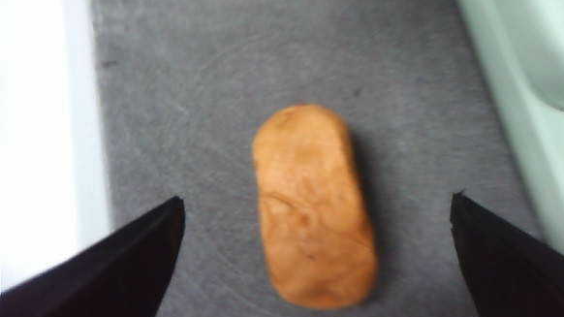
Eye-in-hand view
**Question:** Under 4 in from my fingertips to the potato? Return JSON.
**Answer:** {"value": true}

